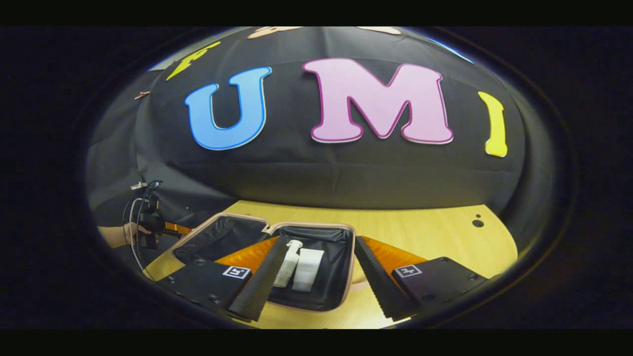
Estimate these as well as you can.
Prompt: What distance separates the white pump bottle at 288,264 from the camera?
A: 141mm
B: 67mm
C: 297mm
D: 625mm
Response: C

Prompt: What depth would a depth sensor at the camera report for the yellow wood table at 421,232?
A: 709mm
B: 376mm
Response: B

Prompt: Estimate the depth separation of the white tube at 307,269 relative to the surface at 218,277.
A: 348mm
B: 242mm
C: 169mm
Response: B

